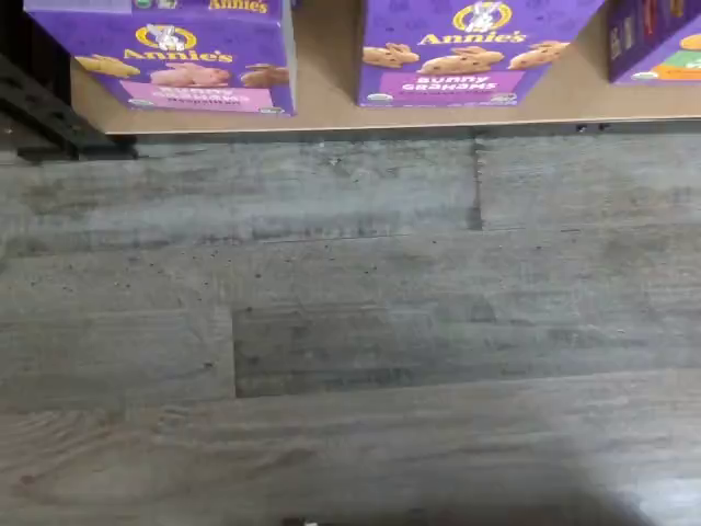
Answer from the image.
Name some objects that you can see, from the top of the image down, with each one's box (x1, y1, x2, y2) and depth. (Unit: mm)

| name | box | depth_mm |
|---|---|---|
| purple cracker box | [24, 0, 296, 115] | 411 |
| purple cracker box | [358, 0, 605, 107] | 443 |
| purple cracker box | [609, 0, 701, 83] | 497 |
| brown shelf | [72, 0, 701, 134] | 572 |

